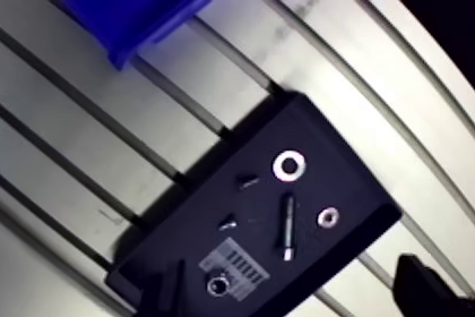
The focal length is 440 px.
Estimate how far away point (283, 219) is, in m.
0.342
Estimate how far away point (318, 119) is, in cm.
31.2
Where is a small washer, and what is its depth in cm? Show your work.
Pixel: (288, 177)
Edges: (289, 151), (289, 181)
Size in pixels = 181 - 151 = 30 px
Physical size ≈ 2.3 cm
Distance = focal length · physical size / size in pixels = 440 · 2.3 / 30 = 33.7 cm
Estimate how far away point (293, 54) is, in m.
0.303
